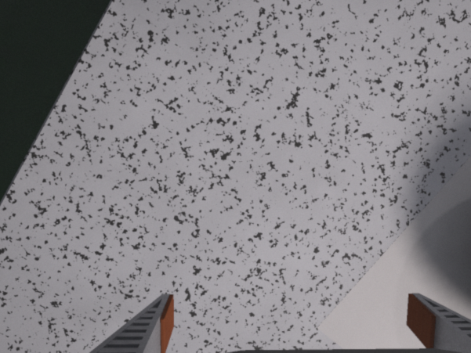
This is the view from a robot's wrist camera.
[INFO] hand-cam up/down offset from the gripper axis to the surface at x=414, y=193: Up: 21 mm.
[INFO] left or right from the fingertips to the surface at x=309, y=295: Right.
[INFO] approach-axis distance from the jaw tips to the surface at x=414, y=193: 109 mm.
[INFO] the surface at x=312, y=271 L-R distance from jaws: Right: 31 mm.
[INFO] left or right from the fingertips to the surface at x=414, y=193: Right.
